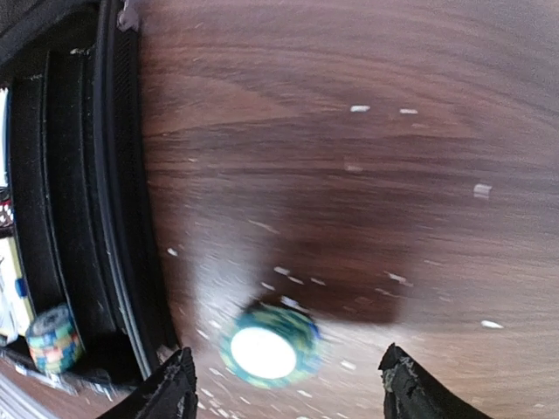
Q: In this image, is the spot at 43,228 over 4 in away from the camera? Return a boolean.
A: true
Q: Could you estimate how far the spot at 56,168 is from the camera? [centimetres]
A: I'd estimate 12.9 cm.
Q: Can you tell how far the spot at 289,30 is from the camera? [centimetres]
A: It's about 12.0 cm away.
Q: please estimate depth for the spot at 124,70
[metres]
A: Roughly 0.120 m from the viewpoint.
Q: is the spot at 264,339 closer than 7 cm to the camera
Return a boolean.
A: false
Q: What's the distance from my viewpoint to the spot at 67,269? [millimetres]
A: 130 mm, roughly.
